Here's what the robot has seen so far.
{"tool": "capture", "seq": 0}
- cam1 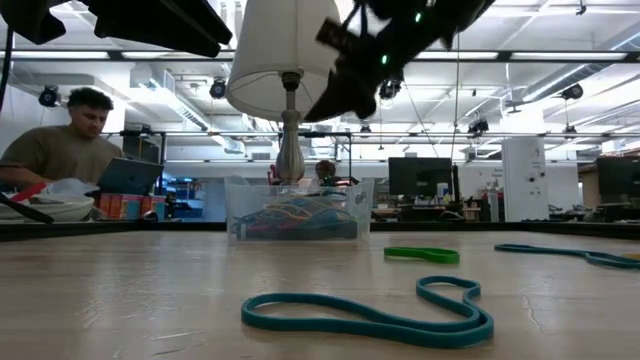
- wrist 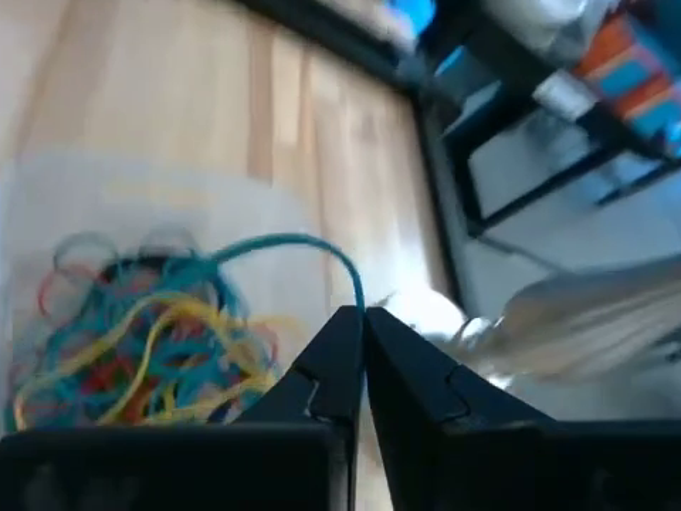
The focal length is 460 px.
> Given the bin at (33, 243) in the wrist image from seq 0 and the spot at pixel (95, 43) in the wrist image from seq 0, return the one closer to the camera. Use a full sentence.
Of the bin at (33, 243) in the wrist image from seq 0 and the spot at pixel (95, 43) in the wrist image from seq 0, nearest the camera position is the bin at (33, 243) in the wrist image from seq 0.
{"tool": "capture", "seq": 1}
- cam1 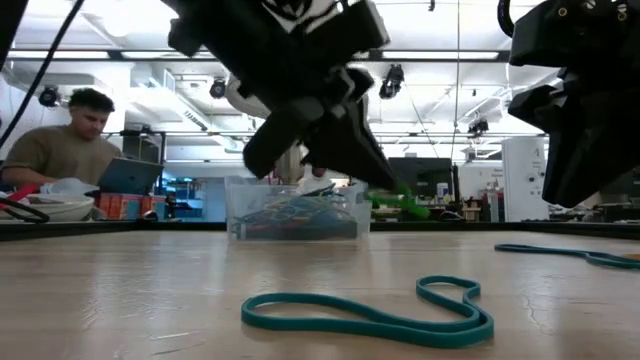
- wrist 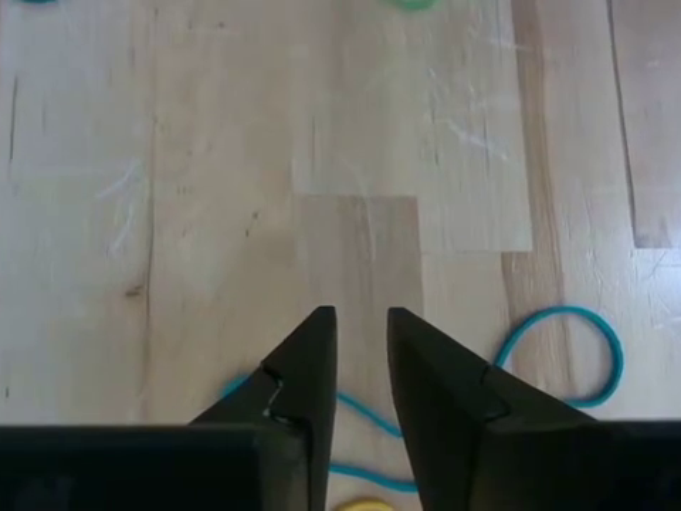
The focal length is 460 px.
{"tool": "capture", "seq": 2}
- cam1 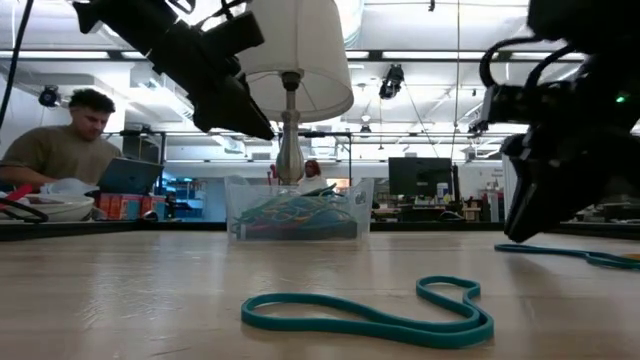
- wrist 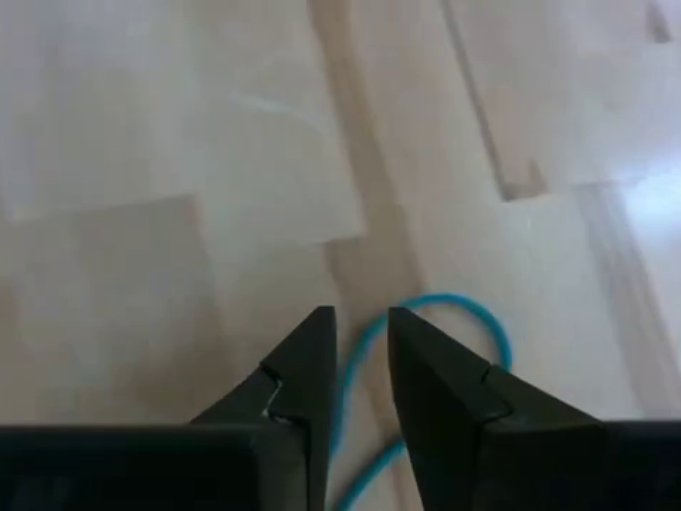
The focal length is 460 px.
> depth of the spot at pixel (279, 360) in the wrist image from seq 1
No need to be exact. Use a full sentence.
From the lens, the spot at pixel (279, 360) in the wrist image from seq 1 is about 76 millimeters away.
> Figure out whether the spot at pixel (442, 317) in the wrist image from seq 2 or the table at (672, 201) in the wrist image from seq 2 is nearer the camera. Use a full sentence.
Looking at the table at (672, 201) in the wrist image from seq 2 and the spot at pixel (442, 317) in the wrist image from seq 2, the camera sits closer to the spot at pixel (442, 317) in the wrist image from seq 2.
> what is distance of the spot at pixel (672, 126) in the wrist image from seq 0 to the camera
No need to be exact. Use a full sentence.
The estimated depth of the spot at pixel (672, 126) in the wrist image from seq 0 from the camera is 1425 millimeters.
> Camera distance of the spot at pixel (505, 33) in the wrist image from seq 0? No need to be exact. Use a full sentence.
Seen from the camera, the spot at pixel (505, 33) in the wrist image from seq 0 lies at a depth of 1027 millimeters.
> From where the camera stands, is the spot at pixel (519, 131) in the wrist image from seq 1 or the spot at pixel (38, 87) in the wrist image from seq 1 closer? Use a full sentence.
Of the spot at pixel (519, 131) in the wrist image from seq 1 and the spot at pixel (38, 87) in the wrist image from seq 1, nearest the camera position is the spot at pixel (38, 87) in the wrist image from seq 1.
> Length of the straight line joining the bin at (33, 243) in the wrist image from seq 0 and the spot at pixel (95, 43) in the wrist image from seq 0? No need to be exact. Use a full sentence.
A string stretched from the bin at (33, 243) in the wrist image from seq 0 to the spot at pixel (95, 43) in the wrist image from seq 0 would measure 166 millimeters.
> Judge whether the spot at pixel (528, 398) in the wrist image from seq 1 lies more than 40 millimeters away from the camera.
Yes.
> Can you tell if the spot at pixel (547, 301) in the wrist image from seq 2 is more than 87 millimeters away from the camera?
Yes.
